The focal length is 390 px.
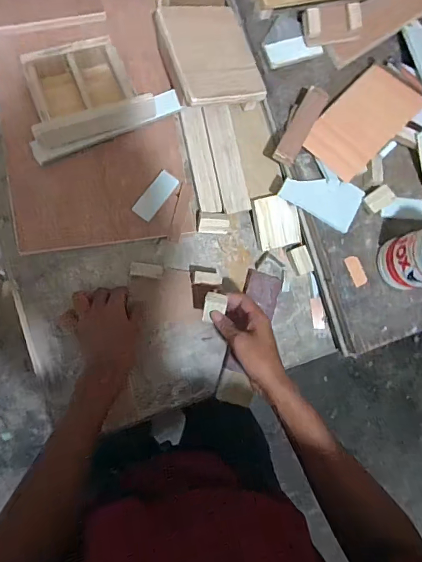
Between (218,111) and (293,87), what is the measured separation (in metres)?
0.119

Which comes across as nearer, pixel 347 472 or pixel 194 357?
pixel 347 472

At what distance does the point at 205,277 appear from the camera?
1.855 feet

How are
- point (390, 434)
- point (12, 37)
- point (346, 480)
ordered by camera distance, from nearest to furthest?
point (346, 480)
point (12, 37)
point (390, 434)

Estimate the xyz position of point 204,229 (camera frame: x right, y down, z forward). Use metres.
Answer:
(-0.010, -0.079, 0.596)

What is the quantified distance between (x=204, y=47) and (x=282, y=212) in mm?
264

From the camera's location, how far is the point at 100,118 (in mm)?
540

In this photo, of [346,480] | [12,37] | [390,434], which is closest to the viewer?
[346,480]

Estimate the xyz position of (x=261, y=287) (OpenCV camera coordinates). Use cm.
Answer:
(7.8, 1.0, 60.2)

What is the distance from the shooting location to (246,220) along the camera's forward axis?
618 millimetres

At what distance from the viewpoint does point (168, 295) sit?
1.922ft

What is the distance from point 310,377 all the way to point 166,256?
1.022 meters

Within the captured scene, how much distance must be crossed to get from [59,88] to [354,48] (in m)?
0.447

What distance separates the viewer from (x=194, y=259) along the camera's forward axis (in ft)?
1.970

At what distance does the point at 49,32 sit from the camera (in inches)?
21.82

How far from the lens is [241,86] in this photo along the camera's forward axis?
0.577m

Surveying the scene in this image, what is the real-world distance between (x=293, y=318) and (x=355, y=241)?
0.151 metres

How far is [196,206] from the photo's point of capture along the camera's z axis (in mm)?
598

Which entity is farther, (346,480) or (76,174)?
(76,174)

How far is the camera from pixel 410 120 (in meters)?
0.593

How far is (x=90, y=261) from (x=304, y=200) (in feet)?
1.079

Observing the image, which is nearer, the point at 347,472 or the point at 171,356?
the point at 347,472

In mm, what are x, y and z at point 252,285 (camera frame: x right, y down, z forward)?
(64, 7, 602)
